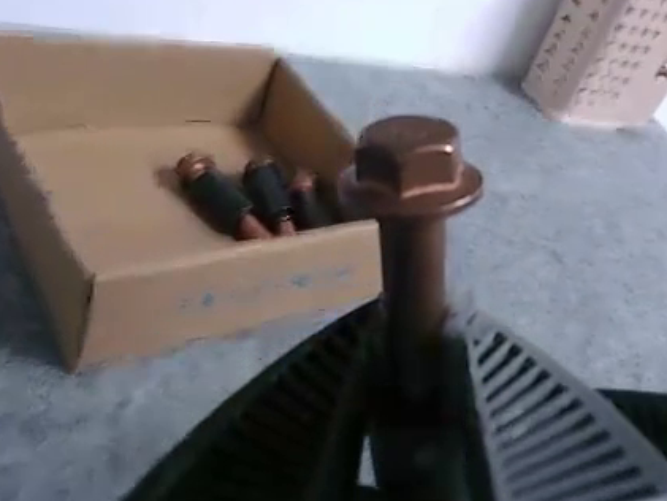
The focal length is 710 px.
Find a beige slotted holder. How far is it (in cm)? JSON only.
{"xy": [634, 18], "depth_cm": 59.3}
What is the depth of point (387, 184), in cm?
9.8
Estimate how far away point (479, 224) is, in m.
0.454
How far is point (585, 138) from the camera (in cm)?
63.8
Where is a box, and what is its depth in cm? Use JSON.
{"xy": [84, 124], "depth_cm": 36.9}
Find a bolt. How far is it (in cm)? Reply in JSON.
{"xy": [409, 179], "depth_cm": 9.6}
